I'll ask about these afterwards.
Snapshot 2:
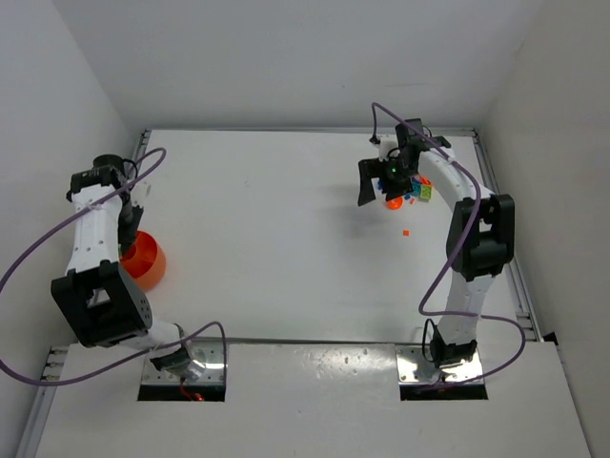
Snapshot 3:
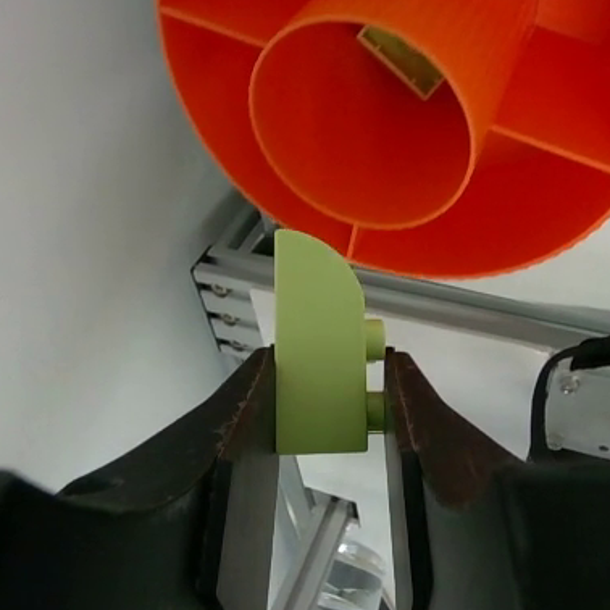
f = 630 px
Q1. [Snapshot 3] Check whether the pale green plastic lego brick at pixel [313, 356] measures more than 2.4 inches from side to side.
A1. No

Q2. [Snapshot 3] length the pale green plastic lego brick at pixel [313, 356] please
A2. Measured end to end, the pale green plastic lego brick at pixel [313, 356] is approximately 1.7 inches.

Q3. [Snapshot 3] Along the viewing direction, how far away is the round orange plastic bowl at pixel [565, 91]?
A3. The round orange plastic bowl at pixel [565, 91] appears at a camera distance of 7.5 inches.

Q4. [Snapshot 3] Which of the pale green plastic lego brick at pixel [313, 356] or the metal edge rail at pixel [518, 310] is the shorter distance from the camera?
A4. Checking the pale green plastic lego brick at pixel [313, 356] against the metal edge rail at pixel [518, 310], the one with less depth is the pale green plastic lego brick.

